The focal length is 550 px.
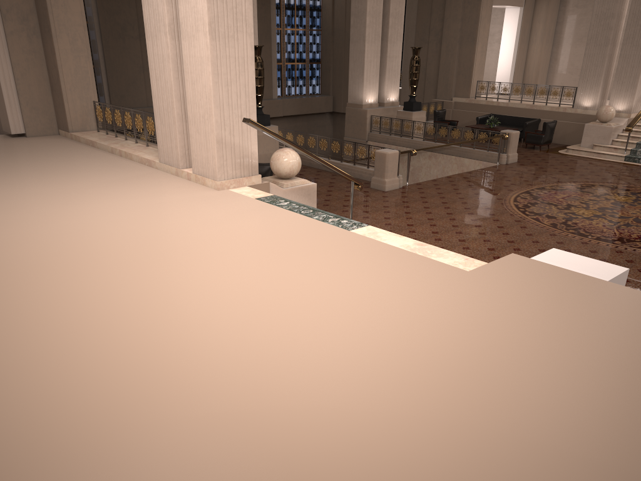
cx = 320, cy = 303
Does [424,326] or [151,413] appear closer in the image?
[151,413]

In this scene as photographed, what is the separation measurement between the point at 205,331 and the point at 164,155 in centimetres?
557

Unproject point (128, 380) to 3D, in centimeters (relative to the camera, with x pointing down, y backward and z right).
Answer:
(47, -338, -118)

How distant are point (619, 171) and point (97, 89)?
1671cm

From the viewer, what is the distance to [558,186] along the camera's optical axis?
41.0 ft

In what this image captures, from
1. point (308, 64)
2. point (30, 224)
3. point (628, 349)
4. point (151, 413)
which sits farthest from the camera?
point (308, 64)

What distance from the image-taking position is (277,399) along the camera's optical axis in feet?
10.6

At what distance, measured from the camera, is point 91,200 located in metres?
7.18

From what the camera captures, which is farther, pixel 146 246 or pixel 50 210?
pixel 50 210

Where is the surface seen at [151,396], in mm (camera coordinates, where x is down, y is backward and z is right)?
(544, -3228, -991)

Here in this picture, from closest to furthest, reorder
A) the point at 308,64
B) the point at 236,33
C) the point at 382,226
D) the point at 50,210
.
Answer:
1. the point at 50,210
2. the point at 236,33
3. the point at 382,226
4. the point at 308,64

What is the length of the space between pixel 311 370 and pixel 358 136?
625 inches

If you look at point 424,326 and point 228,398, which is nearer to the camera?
point 228,398

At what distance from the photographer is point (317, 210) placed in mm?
6885

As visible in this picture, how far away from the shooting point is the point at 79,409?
3.11 metres

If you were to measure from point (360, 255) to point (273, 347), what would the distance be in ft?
6.47

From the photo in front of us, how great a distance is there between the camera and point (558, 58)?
899 inches

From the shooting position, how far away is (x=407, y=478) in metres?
2.65

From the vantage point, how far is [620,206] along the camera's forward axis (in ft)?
35.9

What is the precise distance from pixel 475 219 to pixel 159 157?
5572 millimetres

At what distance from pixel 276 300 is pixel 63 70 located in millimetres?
9421

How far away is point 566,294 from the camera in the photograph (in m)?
4.65

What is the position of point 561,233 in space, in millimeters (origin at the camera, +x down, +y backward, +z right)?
(-1196, -9351, 4081)
